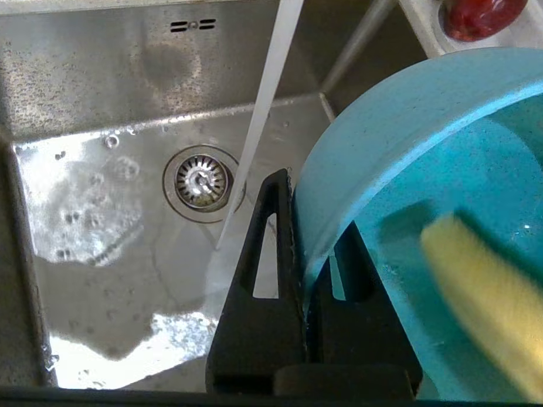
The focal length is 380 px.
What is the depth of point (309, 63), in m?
0.525
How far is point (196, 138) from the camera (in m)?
0.547
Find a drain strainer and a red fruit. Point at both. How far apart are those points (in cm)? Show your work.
Drain strainer: pixel (200, 180), depth ≈ 53.1 cm
Red fruit: pixel (484, 7), depth ≈ 36.9 cm
Gap across the image ≈ 34.1 cm
Depth gap = 53.1 − 36.9 = 16.2 cm
Straight-line distance = √(gap across the image² + depth gap²) = √(34.1² + 16.2²) = 37.8 cm
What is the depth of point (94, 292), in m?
0.456
